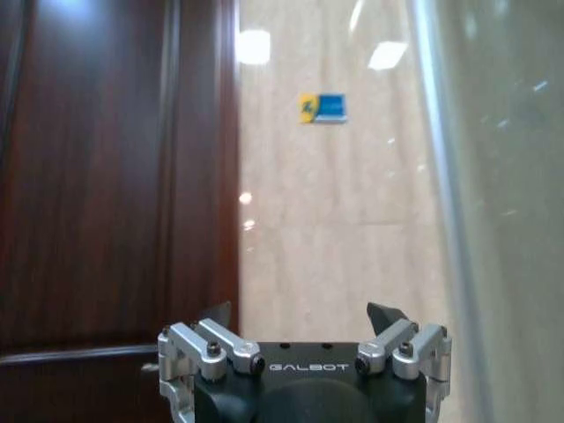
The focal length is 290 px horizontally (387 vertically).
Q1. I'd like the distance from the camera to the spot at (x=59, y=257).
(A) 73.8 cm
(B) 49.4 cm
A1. A

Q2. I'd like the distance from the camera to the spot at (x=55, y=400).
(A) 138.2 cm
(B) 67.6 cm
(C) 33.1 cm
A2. B

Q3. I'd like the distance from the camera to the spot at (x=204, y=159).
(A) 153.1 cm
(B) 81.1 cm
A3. B

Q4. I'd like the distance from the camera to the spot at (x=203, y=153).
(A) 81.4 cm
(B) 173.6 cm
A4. A

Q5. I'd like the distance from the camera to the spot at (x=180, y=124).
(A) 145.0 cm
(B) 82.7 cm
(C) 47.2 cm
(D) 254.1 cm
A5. B

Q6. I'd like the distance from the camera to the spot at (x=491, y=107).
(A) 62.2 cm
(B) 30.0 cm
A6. A

